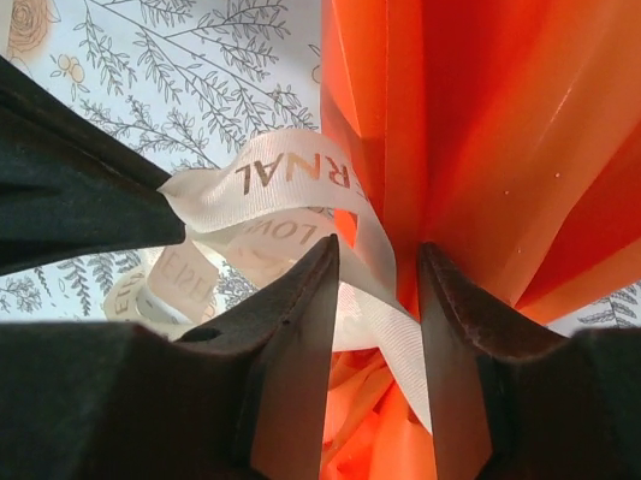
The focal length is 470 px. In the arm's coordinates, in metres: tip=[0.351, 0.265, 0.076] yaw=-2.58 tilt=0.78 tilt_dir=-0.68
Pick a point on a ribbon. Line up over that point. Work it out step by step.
Ribbon: pixel (296, 173)
Spot straight below the gripper: (376, 250)
Gap right in the image: about -0.013 m
Gap up in the image: about 0.026 m
Image right, in the arm's axes = (cos(yaw), sin(yaw)) = (cos(-2.58), sin(-2.58)) = (-0.846, -0.533)
Image up, in the arm's axes = (-sin(yaw), cos(yaw)) = (0.533, -0.846)
Move = gap right * image right + gap up * image up = -0.013 * (-0.846, -0.533) + 0.026 * (0.533, -0.846) = (0.025, -0.015) m
Target = tip + move = (0.351, 0.265) + (0.025, -0.015) = (0.376, 0.250) m
Length of the move = sqrt(0.025^2 + (-0.015)^2) = 0.029 m
Lined up to begin with (within 0.02 m)? 0.029 >= 0.02, so no
